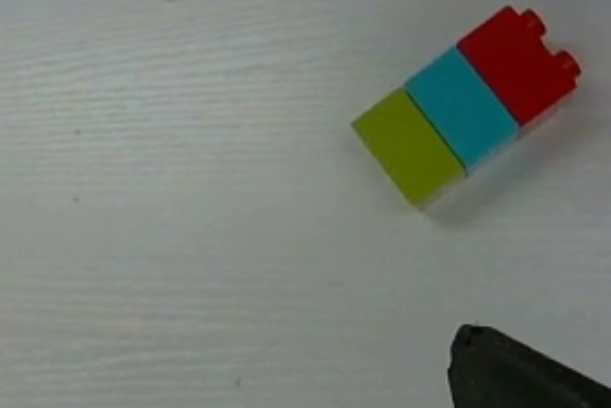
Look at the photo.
Width of the lime green lego at [400, 137] please. [mm]
Answer:
The lime green lego at [400, 137] has a width of 18 millimeters.
How long is the lime green lego at [400, 137] physically, in mm?
Answer:
The overall length of the lime green lego at [400, 137] works out to 32 millimeters.
